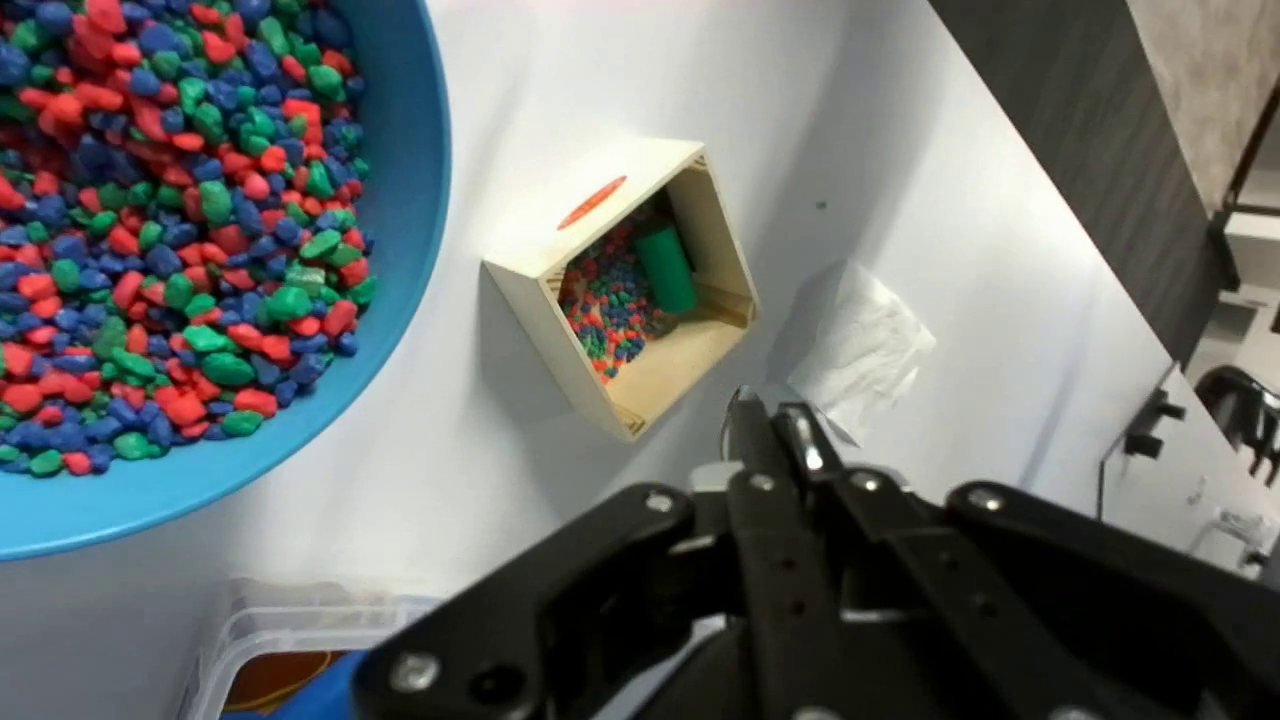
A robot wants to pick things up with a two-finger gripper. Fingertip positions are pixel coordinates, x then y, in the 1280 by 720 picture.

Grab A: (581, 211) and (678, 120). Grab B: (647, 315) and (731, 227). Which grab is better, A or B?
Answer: B

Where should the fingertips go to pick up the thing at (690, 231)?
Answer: [[531, 376], [591, 335]]

